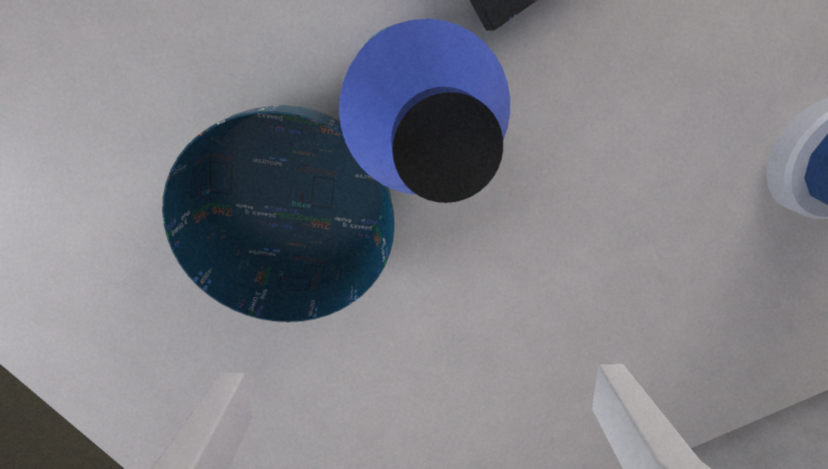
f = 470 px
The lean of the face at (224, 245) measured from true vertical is 13°.
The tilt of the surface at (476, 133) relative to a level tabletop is 0°.
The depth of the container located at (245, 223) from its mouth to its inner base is 2 inches.
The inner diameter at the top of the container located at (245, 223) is 5 inches.
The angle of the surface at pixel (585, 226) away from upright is 90°.
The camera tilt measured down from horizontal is 66°.
